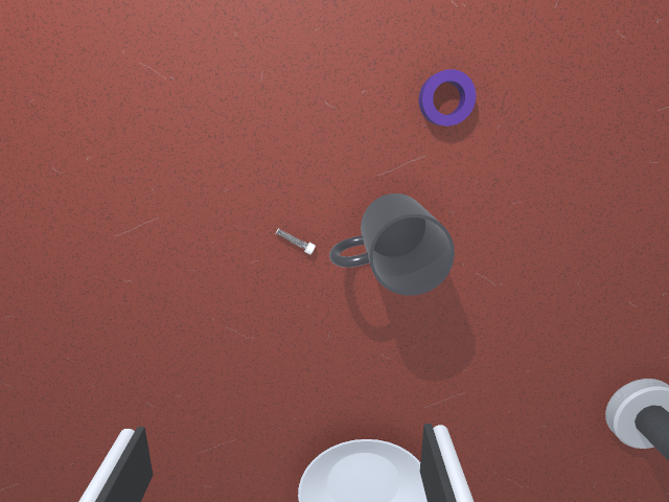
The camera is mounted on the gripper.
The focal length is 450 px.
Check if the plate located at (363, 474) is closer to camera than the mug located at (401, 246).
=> No.
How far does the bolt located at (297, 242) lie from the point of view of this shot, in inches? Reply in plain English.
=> From the viewpoint of this photo, the bolt located at (297, 242) is 19.4 in away.
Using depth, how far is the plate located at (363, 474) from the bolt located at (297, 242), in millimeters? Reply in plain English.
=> The distance from the plate located at (363, 474) to the bolt located at (297, 242) is 327 mm.
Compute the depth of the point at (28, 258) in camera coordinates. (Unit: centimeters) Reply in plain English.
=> Along the camera's viewing axis, the point at (28, 258) is 50.2 cm out.
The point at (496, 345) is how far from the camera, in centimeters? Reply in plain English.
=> The range from the camera to the point at (496, 345) is 54.0 cm.
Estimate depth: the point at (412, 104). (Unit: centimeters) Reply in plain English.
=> Looking through the camera, the point at (412, 104) is about 46.0 cm away.
